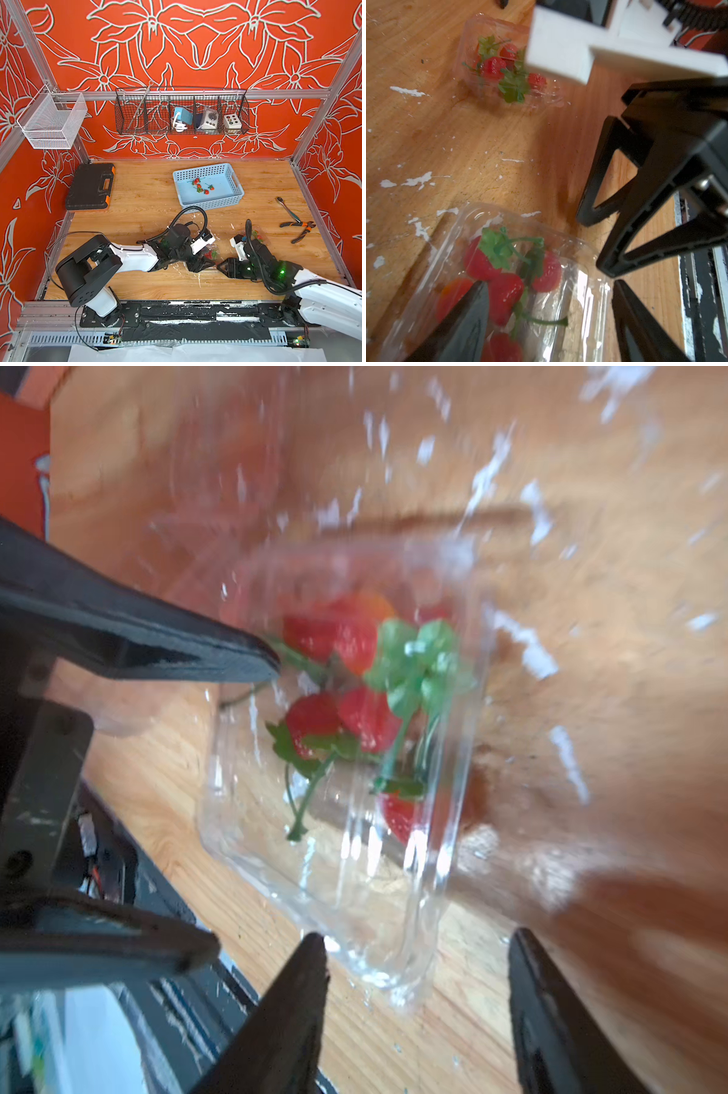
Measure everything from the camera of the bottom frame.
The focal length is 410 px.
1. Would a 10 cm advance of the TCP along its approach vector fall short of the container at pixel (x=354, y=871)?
no
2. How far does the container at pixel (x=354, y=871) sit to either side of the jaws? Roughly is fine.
Around 3 cm to the left.
